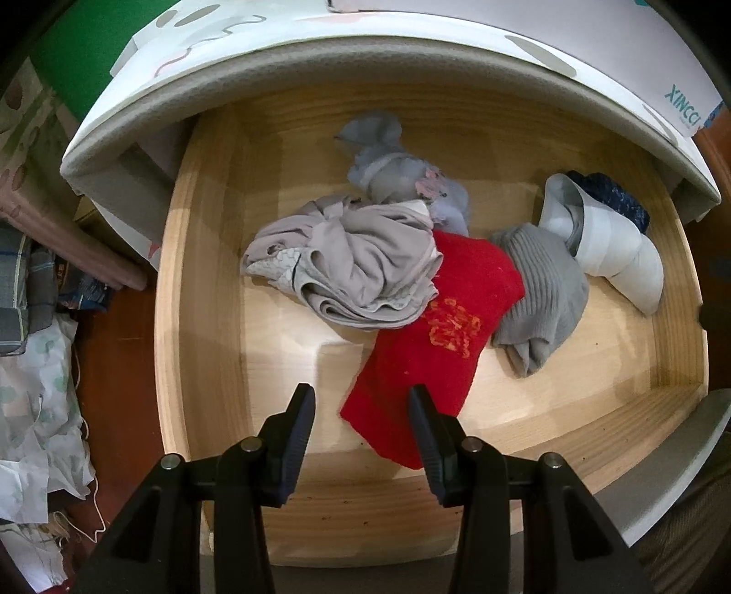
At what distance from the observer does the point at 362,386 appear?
154 millimetres

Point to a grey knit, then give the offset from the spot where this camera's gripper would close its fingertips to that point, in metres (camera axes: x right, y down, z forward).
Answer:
(544, 293), offset (0.113, -0.047, 0.015)

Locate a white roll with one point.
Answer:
(612, 242)

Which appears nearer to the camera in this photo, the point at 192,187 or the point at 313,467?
the point at 192,187

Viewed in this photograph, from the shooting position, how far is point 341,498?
0.14 m

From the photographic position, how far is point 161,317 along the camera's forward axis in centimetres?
10.2

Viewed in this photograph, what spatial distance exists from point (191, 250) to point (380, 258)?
9.1 centimetres

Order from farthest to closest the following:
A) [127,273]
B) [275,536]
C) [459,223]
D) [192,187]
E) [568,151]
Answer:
[127,273]
[568,151]
[459,223]
[192,187]
[275,536]

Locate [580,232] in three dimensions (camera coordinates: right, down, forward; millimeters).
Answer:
(158, -58, 149)

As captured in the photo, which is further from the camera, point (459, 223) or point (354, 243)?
point (459, 223)

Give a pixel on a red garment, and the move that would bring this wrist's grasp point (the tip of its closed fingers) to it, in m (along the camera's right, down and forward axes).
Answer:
(439, 347), offset (0.037, -0.019, -0.004)

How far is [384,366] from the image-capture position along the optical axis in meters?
0.13

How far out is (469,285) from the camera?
5.22 inches

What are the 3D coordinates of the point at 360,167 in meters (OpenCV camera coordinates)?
(0.000, -0.094, 0.162)

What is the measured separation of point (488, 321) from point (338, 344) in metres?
0.09

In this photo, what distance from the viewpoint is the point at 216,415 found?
0.405 ft

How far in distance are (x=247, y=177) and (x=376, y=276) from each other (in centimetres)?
15.5

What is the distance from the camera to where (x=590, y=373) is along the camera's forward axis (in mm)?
168

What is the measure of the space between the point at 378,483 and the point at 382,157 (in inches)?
8.03

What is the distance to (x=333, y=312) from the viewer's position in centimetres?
12.2

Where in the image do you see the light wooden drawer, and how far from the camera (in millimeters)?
[201,192], 125 millimeters
